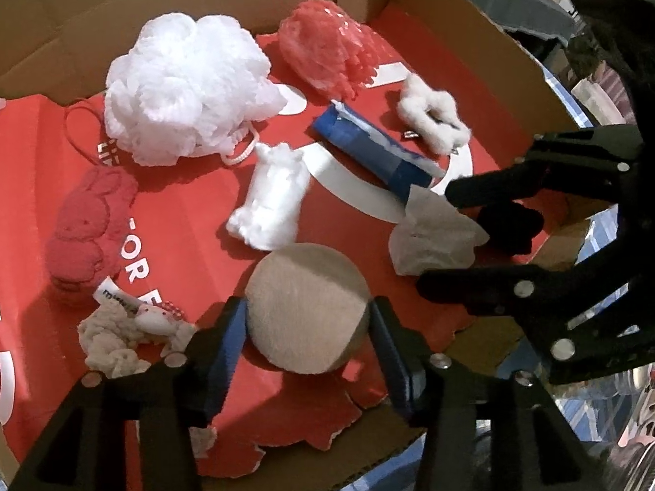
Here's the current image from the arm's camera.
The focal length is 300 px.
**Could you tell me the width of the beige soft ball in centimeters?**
4.7

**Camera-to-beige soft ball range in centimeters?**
11.4

